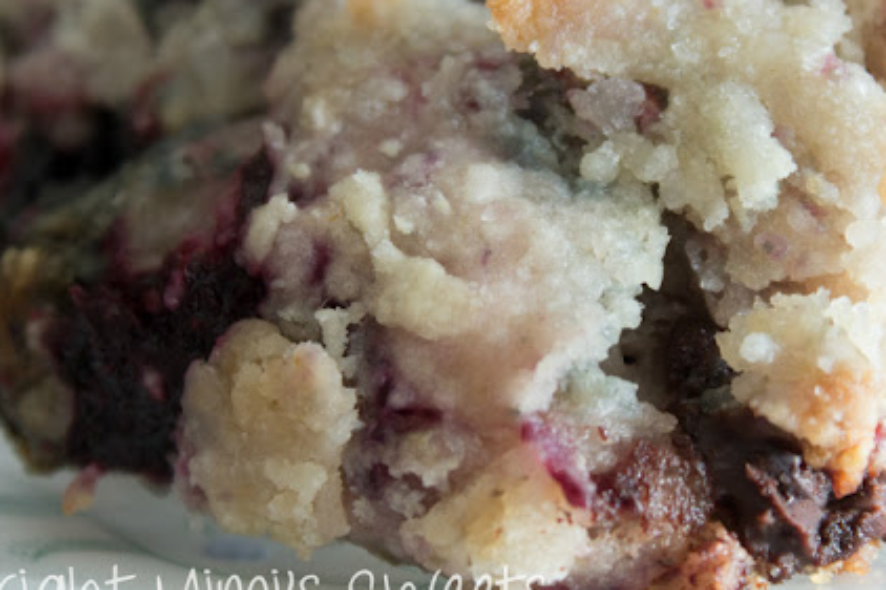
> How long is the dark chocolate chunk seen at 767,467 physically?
around 1.5 cm
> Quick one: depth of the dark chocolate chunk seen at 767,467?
around 11.2 cm
